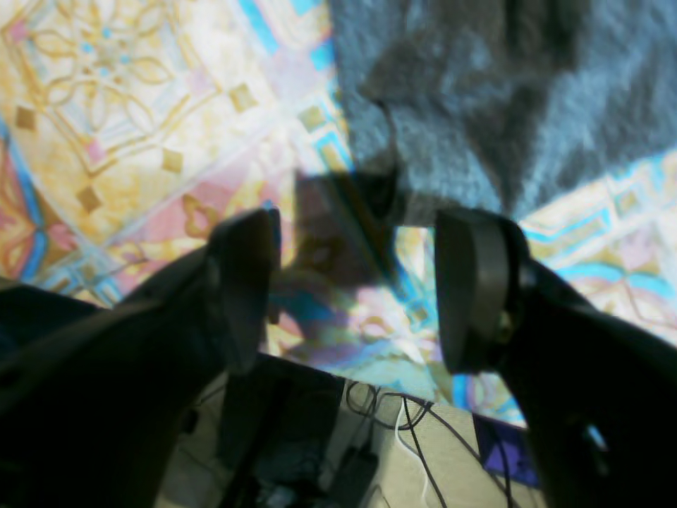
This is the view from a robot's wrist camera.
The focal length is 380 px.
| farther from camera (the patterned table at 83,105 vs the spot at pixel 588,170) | The patterned table at 83,105 |
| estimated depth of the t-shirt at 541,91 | 111 millimeters |
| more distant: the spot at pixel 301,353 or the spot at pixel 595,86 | The spot at pixel 301,353 |
